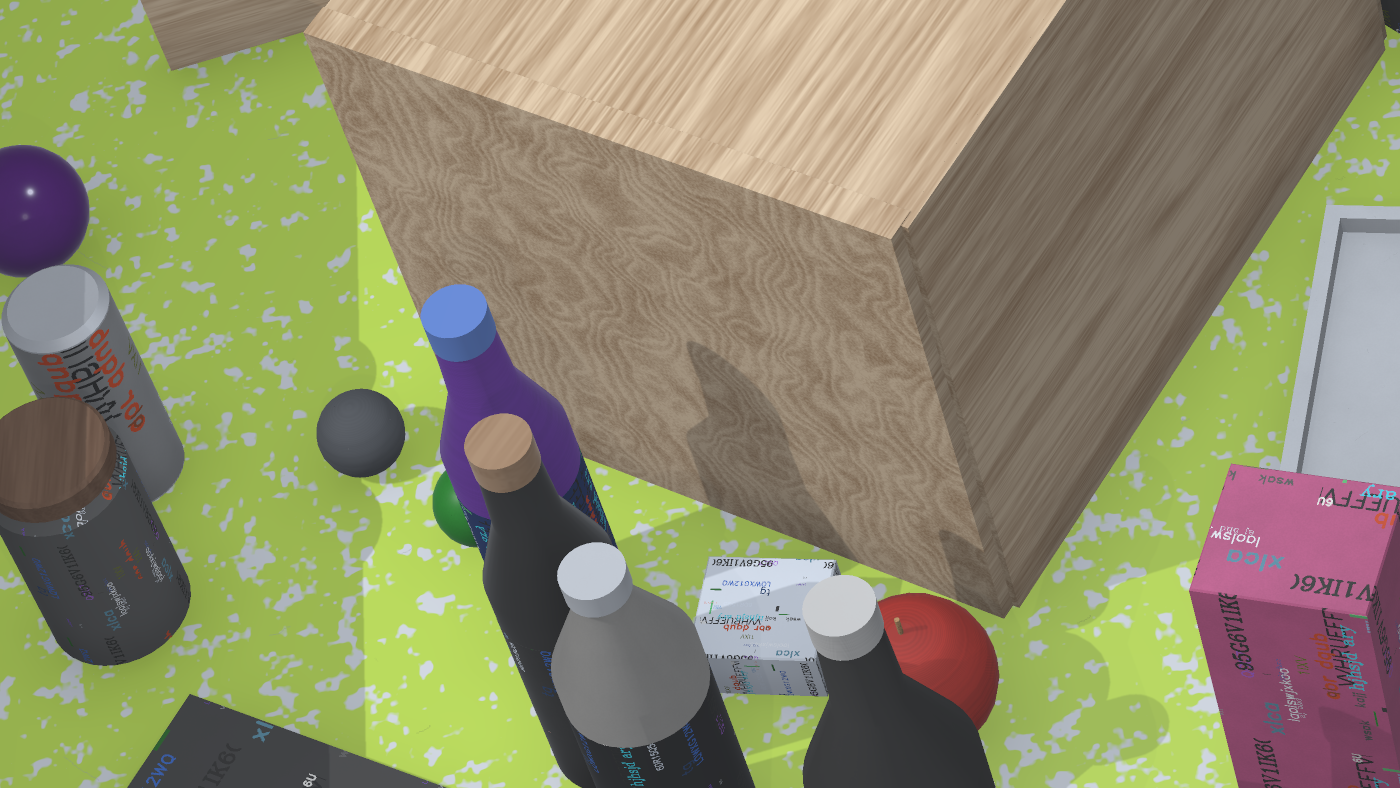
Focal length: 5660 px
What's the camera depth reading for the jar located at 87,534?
It's about 2.62 metres away.
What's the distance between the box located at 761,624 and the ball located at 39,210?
It's about 0.46 metres.
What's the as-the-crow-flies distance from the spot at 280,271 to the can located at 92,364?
About 0.18 metres, straight-line.
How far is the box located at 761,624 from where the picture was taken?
About 2.60 metres.
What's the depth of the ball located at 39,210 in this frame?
That's 2.82 metres.
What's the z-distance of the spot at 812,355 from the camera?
Maybe 2.51 metres.
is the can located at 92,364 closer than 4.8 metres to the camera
yep
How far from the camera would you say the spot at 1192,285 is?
Close to 2.66 metres.
